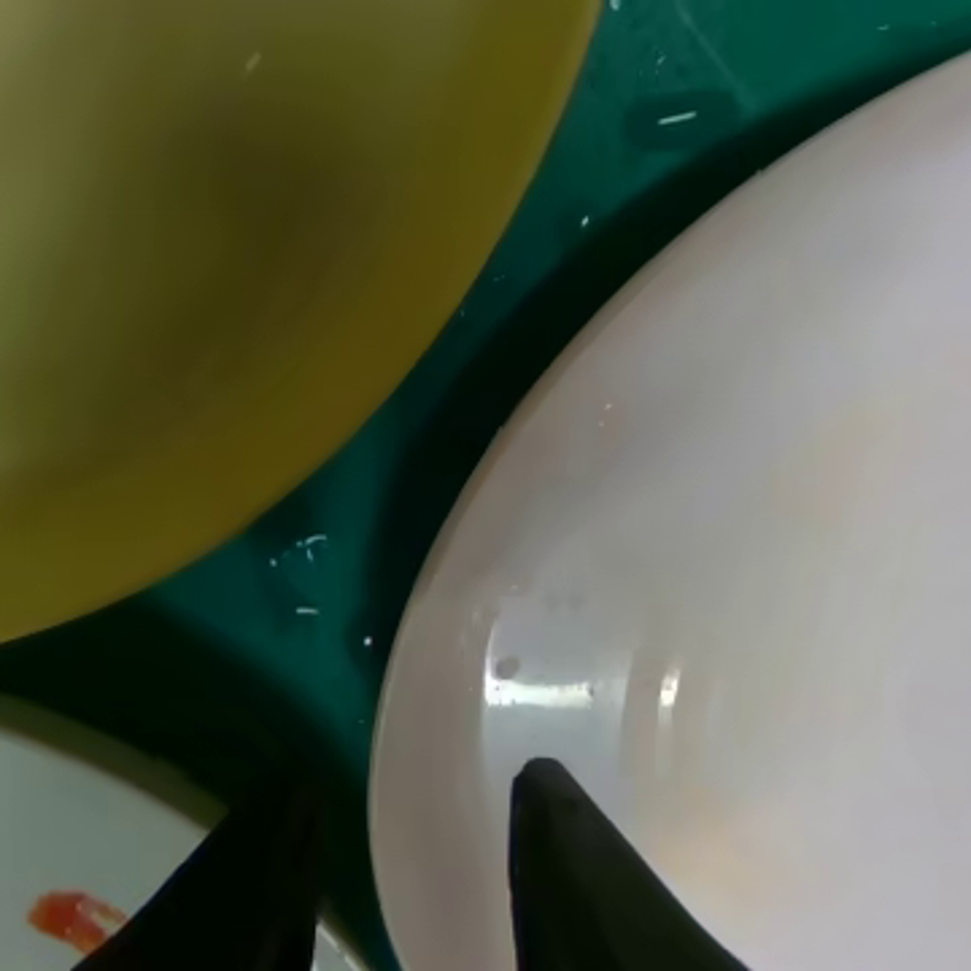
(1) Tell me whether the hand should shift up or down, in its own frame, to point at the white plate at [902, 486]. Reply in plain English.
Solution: To aim directly at the white plate at [902, 486], the end effector must shift, in its own frame, up.
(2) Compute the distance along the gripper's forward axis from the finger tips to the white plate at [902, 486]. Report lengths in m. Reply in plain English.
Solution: In the gripper's forward direction, the gap from the tips to the white plate at [902, 486] measures 0.034 m.
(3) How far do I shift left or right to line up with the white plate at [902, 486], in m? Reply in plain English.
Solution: With respect to the gripper tips, the lateral displacement of the white plate at [902, 486] is 0.065 m right.
